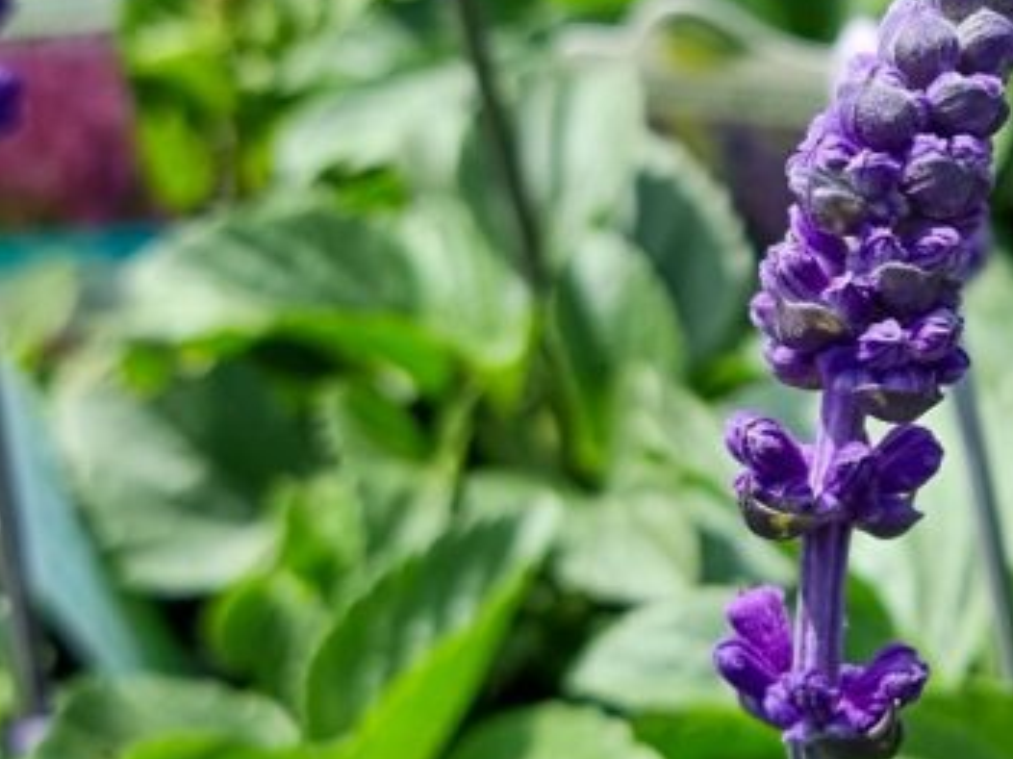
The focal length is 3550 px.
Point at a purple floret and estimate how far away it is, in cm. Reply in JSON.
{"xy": [809, 691], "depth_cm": 33.9}
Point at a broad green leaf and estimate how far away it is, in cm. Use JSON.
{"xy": [290, 290], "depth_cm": 58.4}
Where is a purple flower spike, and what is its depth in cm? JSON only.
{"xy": [873, 344], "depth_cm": 32.5}
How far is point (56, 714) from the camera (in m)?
0.487
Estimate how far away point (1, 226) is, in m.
0.671
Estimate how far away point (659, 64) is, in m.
0.623
